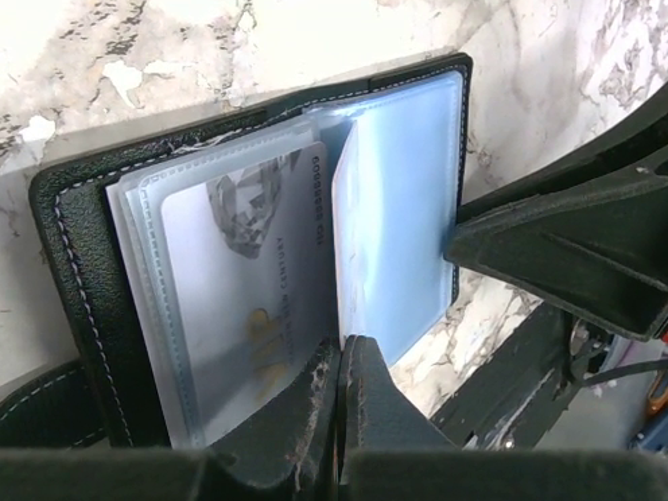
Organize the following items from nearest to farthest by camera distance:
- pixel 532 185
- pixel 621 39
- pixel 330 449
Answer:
pixel 330 449 → pixel 532 185 → pixel 621 39

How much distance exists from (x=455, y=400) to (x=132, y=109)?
217mm

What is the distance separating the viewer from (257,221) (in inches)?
5.88

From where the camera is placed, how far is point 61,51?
115mm

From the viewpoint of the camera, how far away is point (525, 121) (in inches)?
10.63

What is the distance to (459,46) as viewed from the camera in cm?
21.4

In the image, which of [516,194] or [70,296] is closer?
[70,296]

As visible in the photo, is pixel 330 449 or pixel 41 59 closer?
pixel 330 449

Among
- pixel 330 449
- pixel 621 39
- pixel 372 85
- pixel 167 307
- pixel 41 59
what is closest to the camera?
pixel 330 449

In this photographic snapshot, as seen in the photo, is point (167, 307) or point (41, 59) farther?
point (167, 307)

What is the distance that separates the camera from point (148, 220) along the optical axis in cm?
12.7

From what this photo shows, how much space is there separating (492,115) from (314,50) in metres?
0.110

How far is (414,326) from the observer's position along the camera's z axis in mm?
219

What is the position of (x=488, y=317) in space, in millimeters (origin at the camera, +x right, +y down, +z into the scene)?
(79, 34, 291)

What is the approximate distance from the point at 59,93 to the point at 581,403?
1.503 feet

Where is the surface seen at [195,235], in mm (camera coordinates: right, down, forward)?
(-31, -3, 136)

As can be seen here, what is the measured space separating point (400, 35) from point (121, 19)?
0.309ft

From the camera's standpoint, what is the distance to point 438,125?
0.201 metres

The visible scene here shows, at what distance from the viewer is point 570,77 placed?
295 mm

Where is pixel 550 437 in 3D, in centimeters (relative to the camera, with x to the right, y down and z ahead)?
(16.3, 14.1, 42.3)

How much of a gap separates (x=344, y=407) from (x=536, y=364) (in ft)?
0.983

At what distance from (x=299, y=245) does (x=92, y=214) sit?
0.194 ft

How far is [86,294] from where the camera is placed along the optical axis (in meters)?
0.121
